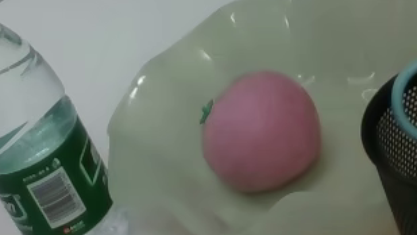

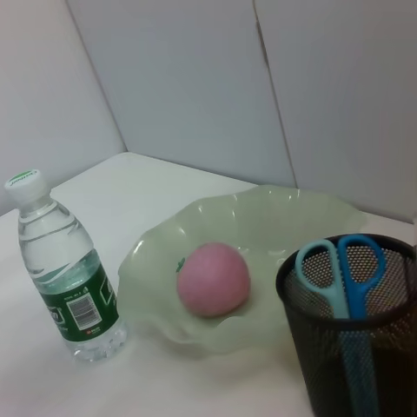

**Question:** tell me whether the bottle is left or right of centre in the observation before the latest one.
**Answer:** Left

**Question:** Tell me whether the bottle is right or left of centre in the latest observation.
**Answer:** Left

